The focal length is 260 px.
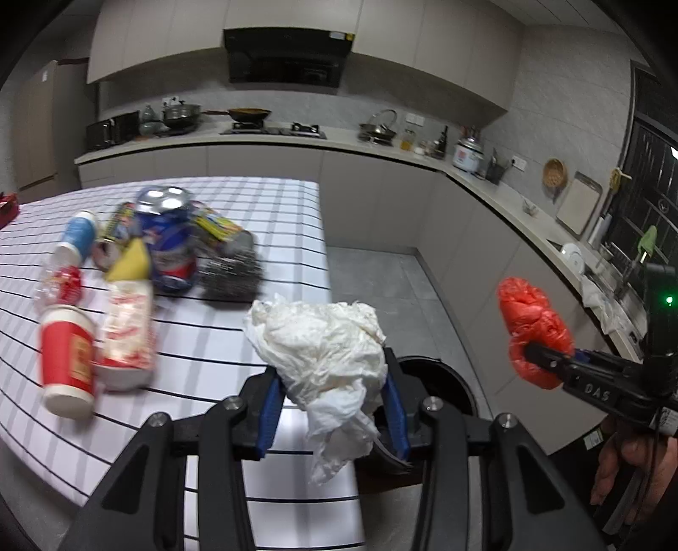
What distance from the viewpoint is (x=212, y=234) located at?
0.926ft

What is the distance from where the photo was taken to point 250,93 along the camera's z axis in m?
1.57

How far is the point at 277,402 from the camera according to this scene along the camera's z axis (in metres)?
0.09

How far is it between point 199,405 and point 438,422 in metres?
0.18

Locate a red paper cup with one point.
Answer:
[68,356]

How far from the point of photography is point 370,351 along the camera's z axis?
0.319 ft

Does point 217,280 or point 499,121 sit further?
point 499,121

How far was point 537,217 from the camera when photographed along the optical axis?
1168 mm

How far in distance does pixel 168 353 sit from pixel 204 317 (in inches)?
2.19

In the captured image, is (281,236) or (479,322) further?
(479,322)

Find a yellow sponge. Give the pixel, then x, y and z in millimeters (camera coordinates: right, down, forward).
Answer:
(129, 265), at (-244, -29, 244)

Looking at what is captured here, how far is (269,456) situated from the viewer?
6.13 inches

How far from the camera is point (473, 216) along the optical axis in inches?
51.66

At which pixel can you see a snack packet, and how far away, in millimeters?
[127,326], 180 millimeters

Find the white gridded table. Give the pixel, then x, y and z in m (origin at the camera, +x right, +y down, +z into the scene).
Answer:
(237, 339), at (-0.088, 0.047, 0.230)

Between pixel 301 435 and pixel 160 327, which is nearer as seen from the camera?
pixel 301 435

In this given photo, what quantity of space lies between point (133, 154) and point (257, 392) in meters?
2.08

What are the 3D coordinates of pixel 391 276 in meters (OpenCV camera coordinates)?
(0.438, -0.097, 1.853)

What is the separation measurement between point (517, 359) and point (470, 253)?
1.38 meters

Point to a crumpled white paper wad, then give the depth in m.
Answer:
(322, 343), 0.097 m

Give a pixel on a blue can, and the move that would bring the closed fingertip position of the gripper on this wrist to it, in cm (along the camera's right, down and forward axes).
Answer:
(170,246), offset (-15.5, -7.6, 8.3)

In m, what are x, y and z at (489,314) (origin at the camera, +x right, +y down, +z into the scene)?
(0.838, 0.133, 1.186)

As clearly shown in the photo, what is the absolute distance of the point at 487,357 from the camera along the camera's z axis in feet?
3.84
